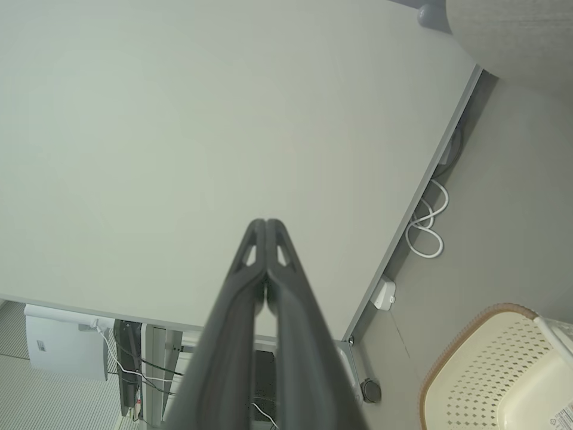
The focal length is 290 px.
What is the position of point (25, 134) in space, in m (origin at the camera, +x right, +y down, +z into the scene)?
(-0.591, -0.182, 0.606)

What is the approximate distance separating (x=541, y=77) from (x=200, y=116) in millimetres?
561

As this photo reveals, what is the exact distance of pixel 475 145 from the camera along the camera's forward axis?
69.1cm

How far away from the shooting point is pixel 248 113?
629 millimetres

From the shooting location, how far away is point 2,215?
69.4cm

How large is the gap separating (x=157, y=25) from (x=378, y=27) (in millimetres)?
430

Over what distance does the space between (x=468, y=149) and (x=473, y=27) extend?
48.5 centimetres

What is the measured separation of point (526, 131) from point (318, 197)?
43.6cm

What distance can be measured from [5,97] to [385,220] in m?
0.935

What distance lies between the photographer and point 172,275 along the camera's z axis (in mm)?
830

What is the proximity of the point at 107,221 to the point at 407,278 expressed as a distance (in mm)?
840

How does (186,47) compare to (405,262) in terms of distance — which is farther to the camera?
(405,262)

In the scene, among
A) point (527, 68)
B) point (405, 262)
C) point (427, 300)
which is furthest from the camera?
point (405, 262)

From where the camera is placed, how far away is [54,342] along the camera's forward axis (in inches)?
38.42

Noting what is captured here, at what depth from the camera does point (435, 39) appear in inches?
23.23

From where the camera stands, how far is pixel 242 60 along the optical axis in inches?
22.78

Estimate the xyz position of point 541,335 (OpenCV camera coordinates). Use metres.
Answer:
(0.367, 0.174, 0.424)

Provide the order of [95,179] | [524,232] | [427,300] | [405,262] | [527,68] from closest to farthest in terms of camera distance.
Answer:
[527,68]
[524,232]
[95,179]
[427,300]
[405,262]

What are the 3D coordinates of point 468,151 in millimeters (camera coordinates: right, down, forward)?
(434, -151, 710)

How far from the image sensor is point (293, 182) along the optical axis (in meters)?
0.717

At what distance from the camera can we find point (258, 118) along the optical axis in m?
0.636

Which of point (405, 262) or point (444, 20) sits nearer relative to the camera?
point (444, 20)

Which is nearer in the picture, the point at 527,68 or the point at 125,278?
the point at 527,68
